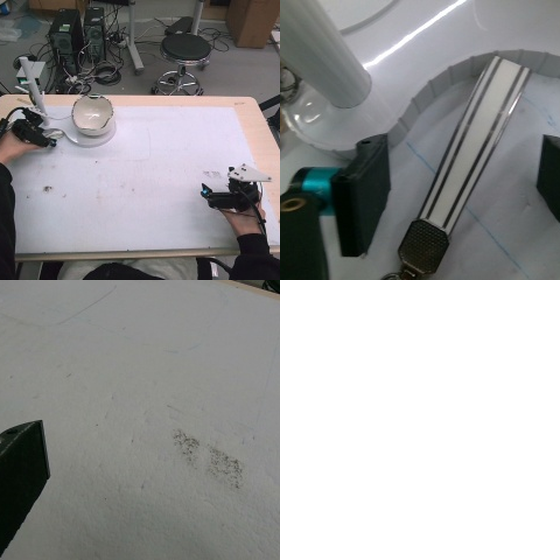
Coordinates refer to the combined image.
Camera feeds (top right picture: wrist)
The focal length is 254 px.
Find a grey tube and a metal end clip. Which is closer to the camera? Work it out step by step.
Grey tube: pixel (302, 47), depth ≈ 6.9 cm
Metal end clip: pixel (424, 245), depth ≈ 9.3 cm
Depths: 6.9 < 9.3
Closer to the camera: grey tube
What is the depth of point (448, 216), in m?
0.094
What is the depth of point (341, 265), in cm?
10.2
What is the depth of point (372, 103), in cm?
10.5
